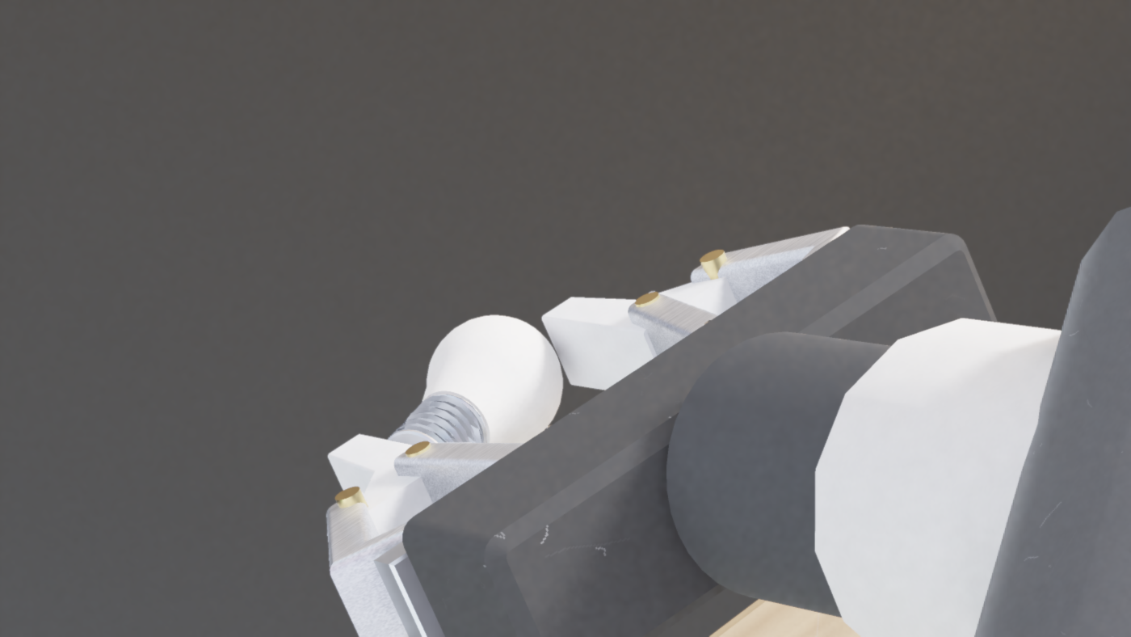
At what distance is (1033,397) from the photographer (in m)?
0.661

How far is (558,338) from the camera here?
83.4 centimetres

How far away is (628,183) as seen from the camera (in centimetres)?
193.6

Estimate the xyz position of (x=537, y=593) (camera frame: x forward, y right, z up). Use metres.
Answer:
(0.728, -0.004, -0.042)

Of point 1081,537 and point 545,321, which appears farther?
point 545,321

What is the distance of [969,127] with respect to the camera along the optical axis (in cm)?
194.9

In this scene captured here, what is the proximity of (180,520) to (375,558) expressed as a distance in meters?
1.106

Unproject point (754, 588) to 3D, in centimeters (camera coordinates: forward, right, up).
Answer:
(73.2, 2.9, -4.2)

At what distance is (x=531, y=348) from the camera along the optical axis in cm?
82.7

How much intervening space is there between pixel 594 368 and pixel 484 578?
0.106 metres

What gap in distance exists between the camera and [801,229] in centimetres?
192.5

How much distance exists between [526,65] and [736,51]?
88mm

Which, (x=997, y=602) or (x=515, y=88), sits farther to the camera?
(x=515, y=88)

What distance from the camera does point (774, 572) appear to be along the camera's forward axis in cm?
71.9

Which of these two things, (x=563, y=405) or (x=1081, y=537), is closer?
(x=1081, y=537)

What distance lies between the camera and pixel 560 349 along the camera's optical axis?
0.836 metres

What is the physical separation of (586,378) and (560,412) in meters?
1.050
